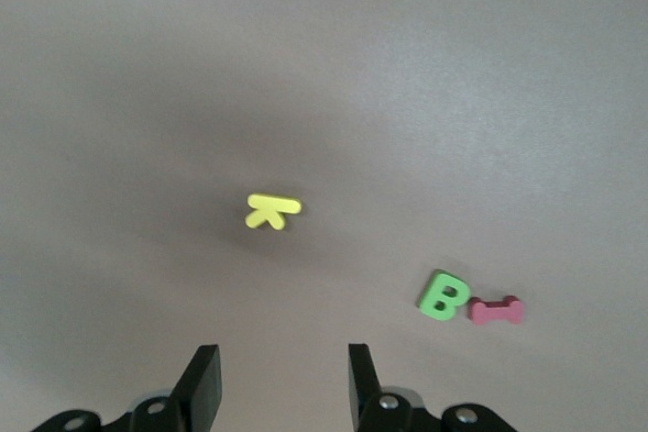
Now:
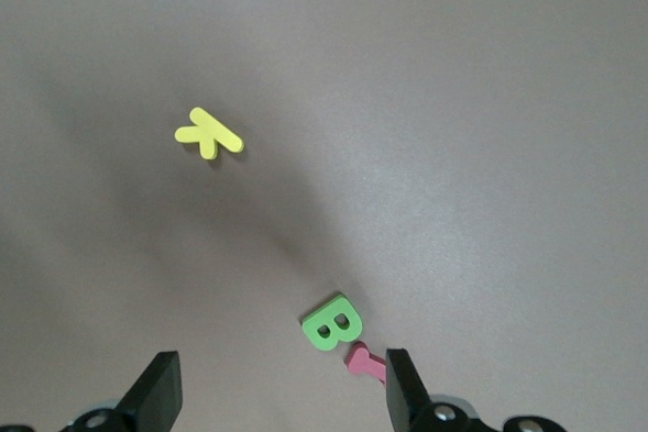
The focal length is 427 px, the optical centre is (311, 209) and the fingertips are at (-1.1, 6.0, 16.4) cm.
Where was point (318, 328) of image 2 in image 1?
[433, 305]
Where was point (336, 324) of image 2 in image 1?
[446, 296]
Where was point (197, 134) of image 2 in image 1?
[262, 215]
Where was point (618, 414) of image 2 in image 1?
out of view
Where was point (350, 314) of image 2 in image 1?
[454, 283]
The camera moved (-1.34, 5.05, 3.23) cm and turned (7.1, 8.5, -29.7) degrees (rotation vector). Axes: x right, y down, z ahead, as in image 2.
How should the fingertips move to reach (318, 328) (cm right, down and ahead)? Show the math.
In image 1: (433, 305)
Lens distortion: small
With the camera's turn undone = (433, 305) rotated by (-7.1, -8.5, 29.7) degrees = (295, 391)
Shift in y = 391 - 328 = 63 px
Pixels from centre = 391 - 209 = 182 px
Depth = (focal length * move down - pixels from centre * move ahead) / shift = (427 * 5.05 - 182 * 3.23) / 63 = (2156.35 - 587.86) / 63 = 1568.49 / 63 = 24.9 cm
Right of the camera = (x - centre x) * depth / focal length = (318 - 311) * 24.9 / 427 = 0.4 cm
Down from the camera = (y - centre y) * depth / focal length = (328 - 209) * 24.9 / 427 = 6.9 cm
Offset = (right, down, depth) - fingertips = (0.4, 6.9, 24.9) - (-1.1, 6.0, 16.4) = (1.5, 0.9, 8.5) cm
Is that point where the fingertips would close? no
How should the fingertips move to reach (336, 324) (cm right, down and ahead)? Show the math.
In image 1: (446, 296)
Lens distortion: small
With the camera's turn undone = (446, 296) rotated by (-7.1, -8.5, 29.7) degrees = (311, 389)
Shift in y = 389 - 324 = 65 px
Pixels from centre = 389 - 209 = 180 px
Depth = (focal length * move down - pixels from centre * move ahead) / shift = (427 * 5.05 - 180 * 3.23) / 65 = (2156.35 - 581.4) / 65 = 1574.95 / 65 = 24.2 cm
Right of the camera = (x - centre x) * depth / focal length = (336 - 311) * 24.2 / 427 = 1.4 cm
Down from the camera = (y - centre y) * depth / focal length = (324 - 209) * 24.2 / 427 = 6.5 cm
Offset = (right, down, depth) - fingertips = (1.4, 6.5, 24.2) - (-1.1, 6.0, 16.4) = (2.5, 0.5, 7.8) cm
Is that point where the fingertips would close? no
